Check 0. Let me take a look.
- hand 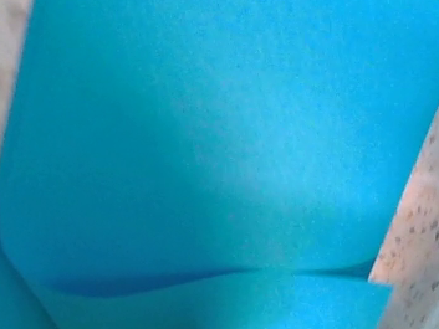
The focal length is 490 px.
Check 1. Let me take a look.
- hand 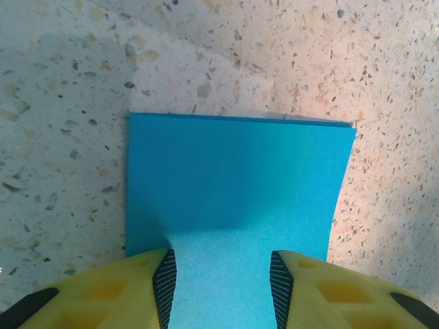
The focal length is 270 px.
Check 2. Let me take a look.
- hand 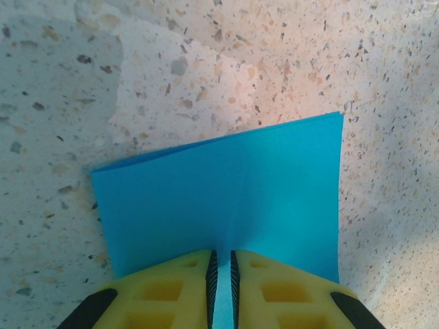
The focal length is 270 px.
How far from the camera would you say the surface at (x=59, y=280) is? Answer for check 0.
Roughly 7.1 centimeters.
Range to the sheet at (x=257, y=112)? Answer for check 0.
Roughly 8.5 centimeters.
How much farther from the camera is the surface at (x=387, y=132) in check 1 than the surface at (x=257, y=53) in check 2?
5.1 centimeters.
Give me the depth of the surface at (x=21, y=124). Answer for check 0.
Roughly 6.1 centimeters.
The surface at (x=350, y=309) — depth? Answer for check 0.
Roughly 12.4 centimeters.
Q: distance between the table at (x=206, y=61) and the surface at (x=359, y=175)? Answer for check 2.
Roughly 9.4 centimeters.
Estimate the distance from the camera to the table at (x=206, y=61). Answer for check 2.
Roughly 7.3 centimeters.
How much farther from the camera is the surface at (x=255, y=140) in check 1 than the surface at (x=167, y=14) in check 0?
2.6 centimeters.
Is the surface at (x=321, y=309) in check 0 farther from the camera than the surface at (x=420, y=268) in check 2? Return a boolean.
False
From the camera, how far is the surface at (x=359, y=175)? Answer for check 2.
Roughly 12.6 centimeters.
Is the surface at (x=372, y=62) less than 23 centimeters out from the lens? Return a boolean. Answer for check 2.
True
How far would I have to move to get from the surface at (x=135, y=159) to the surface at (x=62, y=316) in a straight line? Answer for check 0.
Roughly 2.7 centimeters.
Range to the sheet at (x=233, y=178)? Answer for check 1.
Roughly 9.5 centimeters.
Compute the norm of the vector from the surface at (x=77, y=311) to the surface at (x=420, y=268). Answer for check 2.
Roughly 24.2 centimeters.
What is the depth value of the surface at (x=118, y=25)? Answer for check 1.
Roughly 6.9 centimeters.
